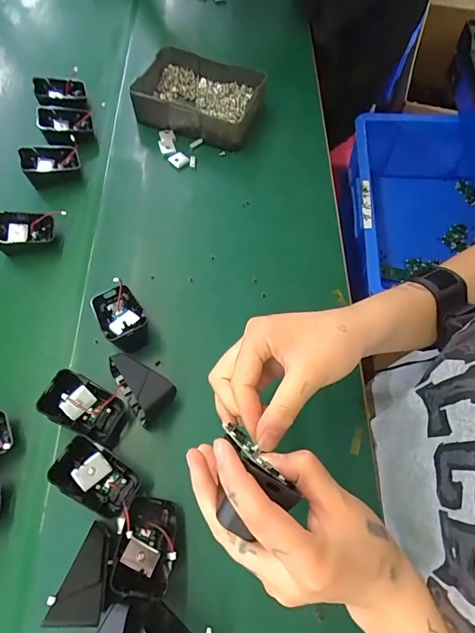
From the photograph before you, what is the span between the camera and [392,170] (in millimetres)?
824

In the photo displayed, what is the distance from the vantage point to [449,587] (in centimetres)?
22.8

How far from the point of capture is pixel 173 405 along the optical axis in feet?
1.249

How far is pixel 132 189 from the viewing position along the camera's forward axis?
0.506m

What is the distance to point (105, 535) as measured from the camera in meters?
0.308

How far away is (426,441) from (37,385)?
1.185 ft

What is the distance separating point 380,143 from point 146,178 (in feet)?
1.680

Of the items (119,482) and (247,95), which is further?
(247,95)

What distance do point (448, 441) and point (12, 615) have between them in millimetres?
375

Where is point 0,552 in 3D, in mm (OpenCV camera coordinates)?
(-209, 208, 344)

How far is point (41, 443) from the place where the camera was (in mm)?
383

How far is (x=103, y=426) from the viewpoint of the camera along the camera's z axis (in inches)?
14.33

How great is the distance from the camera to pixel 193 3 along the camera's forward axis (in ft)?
2.326

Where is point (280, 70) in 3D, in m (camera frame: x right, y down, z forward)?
(0.062, -0.356, 0.565)

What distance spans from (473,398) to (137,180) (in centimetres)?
45.1

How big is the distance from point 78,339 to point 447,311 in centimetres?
35.0

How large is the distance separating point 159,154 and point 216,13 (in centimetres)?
37.1

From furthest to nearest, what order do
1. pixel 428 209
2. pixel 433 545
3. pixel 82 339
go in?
pixel 428 209 > pixel 82 339 > pixel 433 545

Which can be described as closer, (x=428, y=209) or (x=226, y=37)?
(x=226, y=37)

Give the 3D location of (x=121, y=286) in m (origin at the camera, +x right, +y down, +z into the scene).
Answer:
(-0.122, -0.031, 0.409)

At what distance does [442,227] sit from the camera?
0.858 m

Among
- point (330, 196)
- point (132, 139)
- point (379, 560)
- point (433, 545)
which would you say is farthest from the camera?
point (132, 139)
